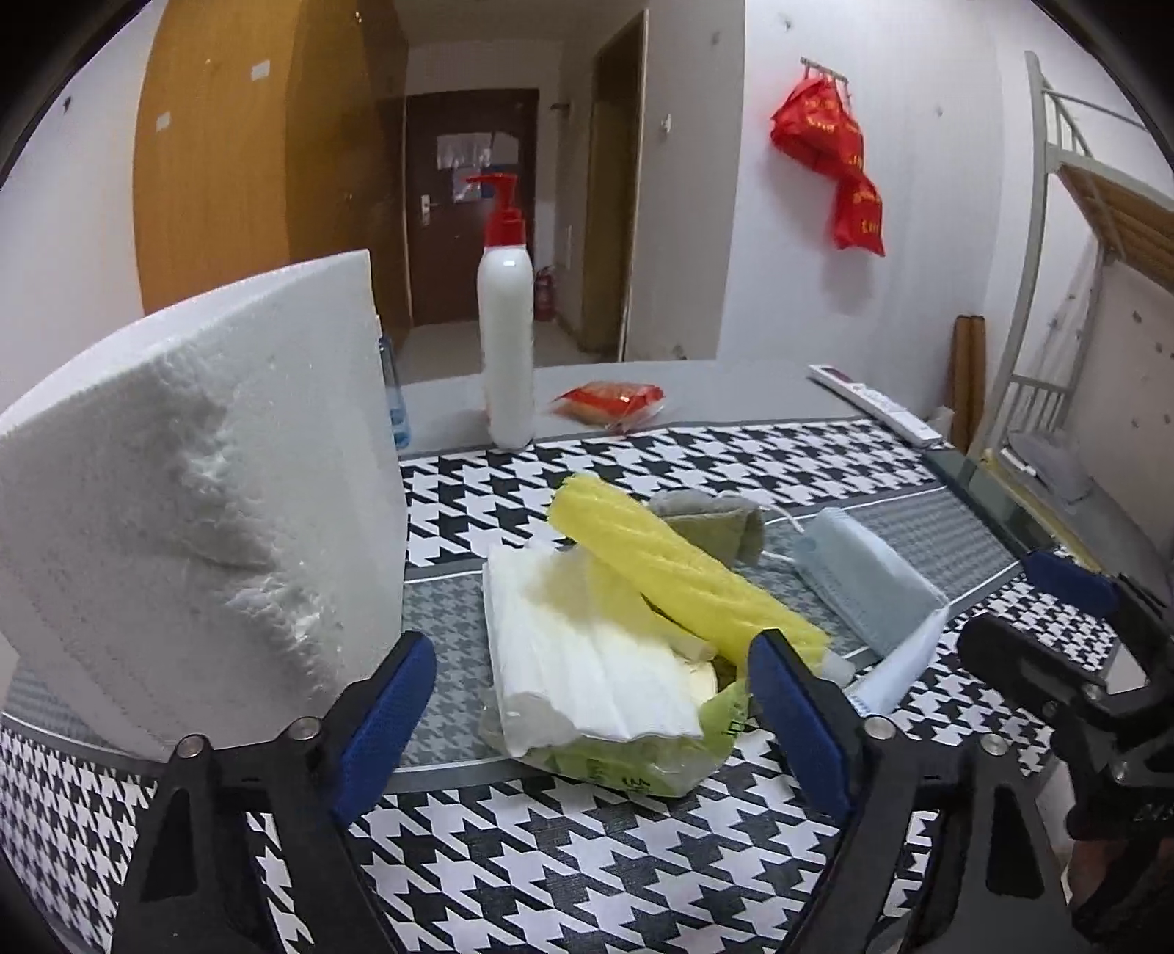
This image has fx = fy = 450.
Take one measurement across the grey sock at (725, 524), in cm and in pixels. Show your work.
Actual size ≈ 5.2 cm
Edge pixels: (675, 492), (763, 548)
Size in the image = √((763 − 675)² + (548 − 492)²) = 104 px
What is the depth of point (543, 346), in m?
2.892
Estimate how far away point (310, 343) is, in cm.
10.8
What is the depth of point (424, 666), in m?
0.100
